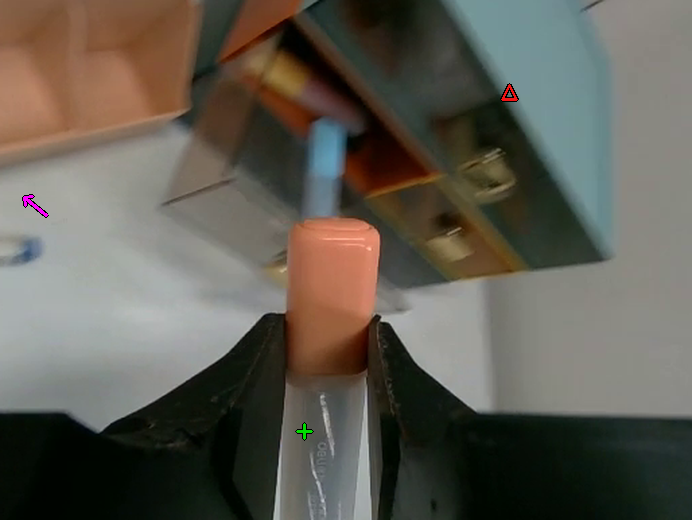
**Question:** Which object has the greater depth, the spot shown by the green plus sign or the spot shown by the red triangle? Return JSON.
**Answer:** {"result": "spot shown by the red triangle"}

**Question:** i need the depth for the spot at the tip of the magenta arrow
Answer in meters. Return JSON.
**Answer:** {"result_m": 0.321}

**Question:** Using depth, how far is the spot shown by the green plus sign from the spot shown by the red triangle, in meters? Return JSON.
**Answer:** {"result_m": 0.261}

